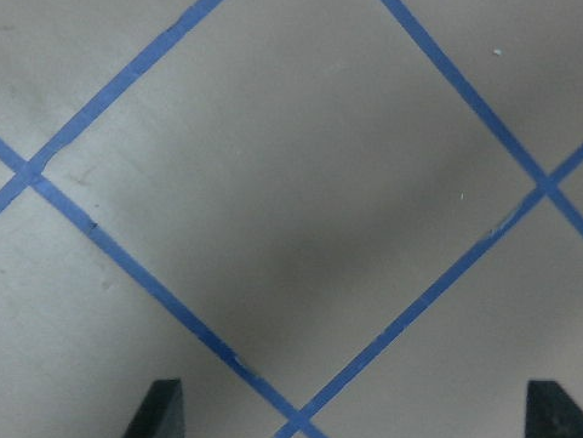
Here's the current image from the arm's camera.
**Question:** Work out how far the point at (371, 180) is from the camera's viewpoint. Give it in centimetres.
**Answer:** Depth: 40 cm.

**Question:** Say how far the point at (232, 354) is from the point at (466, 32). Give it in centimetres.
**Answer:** About 28 cm.

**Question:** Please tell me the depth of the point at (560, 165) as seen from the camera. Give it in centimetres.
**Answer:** Estimated at 40 cm.

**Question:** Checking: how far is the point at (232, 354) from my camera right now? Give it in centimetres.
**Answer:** It's 41 cm away.

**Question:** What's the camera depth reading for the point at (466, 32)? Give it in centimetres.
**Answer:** It's roughly 38 cm from the lens.

